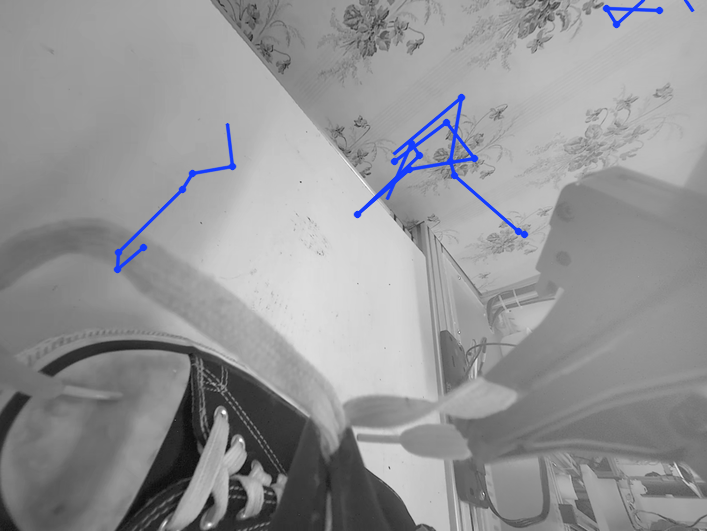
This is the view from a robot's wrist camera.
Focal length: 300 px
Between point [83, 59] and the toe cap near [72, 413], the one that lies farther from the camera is point [83, 59].
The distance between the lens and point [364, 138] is 19.6 in.
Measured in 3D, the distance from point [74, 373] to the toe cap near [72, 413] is 0.5 in.
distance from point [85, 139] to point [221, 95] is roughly 5.2 in
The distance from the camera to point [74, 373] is 3.7 in.
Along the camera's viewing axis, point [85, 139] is 6.0 in out.
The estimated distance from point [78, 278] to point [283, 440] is 5.0 in.
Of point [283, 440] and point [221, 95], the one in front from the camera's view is point [283, 440].
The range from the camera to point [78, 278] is 5.2 in.
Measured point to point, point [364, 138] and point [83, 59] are 15.2 in apart.
